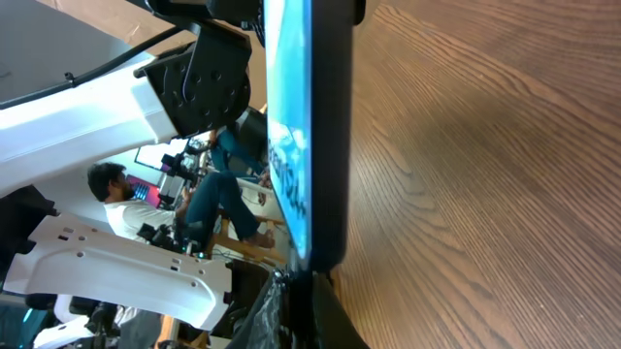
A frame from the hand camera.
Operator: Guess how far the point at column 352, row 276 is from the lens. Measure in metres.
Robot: The distance from the camera to the point at column 352, row 276 is 0.450 m.
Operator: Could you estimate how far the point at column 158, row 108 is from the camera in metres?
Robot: Measured from the camera, the point at column 158, row 108 is 0.219 m away.
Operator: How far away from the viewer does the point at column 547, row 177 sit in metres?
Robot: Judging by eye, the point at column 547, row 177 is 0.271 m from the camera.
